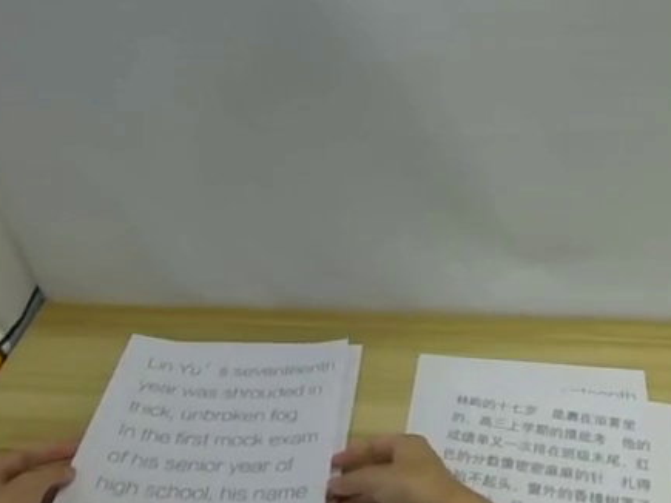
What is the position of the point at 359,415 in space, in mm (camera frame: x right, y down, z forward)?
(23, 160, 711)

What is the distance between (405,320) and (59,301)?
0.361 metres

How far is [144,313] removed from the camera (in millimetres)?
828

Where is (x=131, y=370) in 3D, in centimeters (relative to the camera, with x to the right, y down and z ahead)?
(-18.3, 11.9, 75.7)

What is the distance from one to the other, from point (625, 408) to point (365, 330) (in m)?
0.253

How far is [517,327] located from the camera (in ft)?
2.483

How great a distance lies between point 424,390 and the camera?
72.6cm

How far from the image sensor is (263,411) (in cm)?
72.8

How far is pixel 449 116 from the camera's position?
639mm

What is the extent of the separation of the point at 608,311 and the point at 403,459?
0.899 feet

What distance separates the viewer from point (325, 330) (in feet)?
2.551

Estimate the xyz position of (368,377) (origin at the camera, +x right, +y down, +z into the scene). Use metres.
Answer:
(0.033, 0.129, 0.745)

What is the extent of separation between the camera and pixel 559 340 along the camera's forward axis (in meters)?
0.758

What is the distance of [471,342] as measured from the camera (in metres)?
0.763

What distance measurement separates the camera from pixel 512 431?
68.0 centimetres
